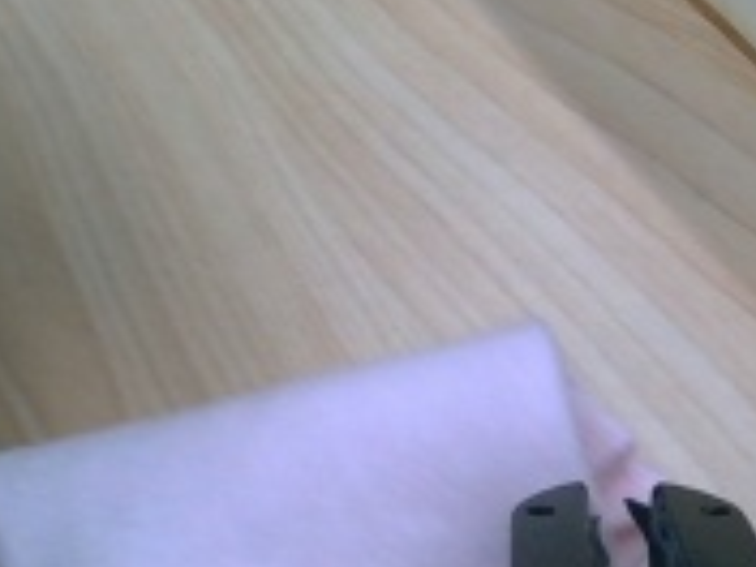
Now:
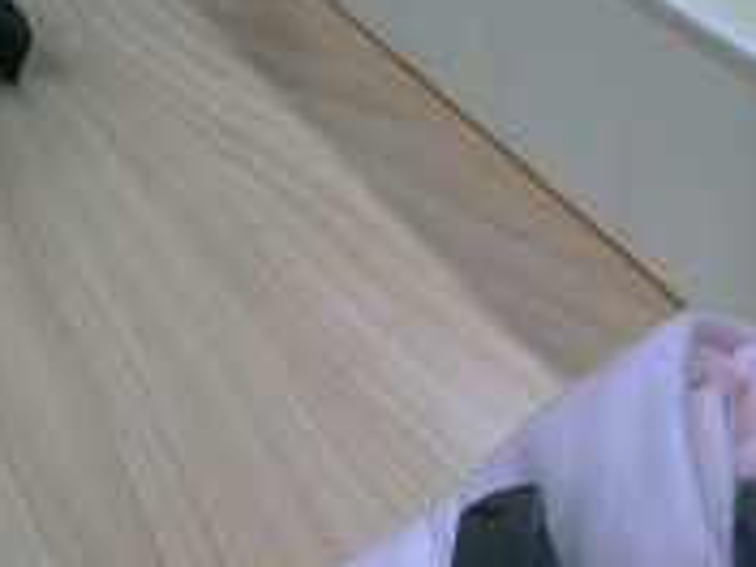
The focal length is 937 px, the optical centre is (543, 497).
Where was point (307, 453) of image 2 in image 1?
[303, 232]
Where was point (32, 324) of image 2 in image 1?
out of view
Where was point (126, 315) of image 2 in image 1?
[55, 29]
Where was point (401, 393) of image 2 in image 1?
[430, 166]
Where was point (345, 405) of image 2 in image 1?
[356, 176]
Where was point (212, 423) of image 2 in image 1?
[174, 182]
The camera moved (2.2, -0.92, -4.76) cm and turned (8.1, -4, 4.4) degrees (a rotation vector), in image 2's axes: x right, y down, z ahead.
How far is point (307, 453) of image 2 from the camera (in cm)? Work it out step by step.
In image 1: (303, 232)
Lens distortion: small
Without the rotation = (303, 232) rotated by (-8.1, 4, -4.4) degrees = (363, 389)
Parallax in y = 389 - 453 = -64 px
Pixels from centre = 389 - 497 = -108 px
Depth = (focal length · move down - pixels from centre · move ahead) / parallax = (937 · (-0.92) - (-108) · (-4.76)) / (-64) = (-862.04 - 514.08) / (-64) = -1376.12 / (-64) = 21.5 cm
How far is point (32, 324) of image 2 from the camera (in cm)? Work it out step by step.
In image 1: out of view, so can't triangulate
Depth ≈ 24.0 cm
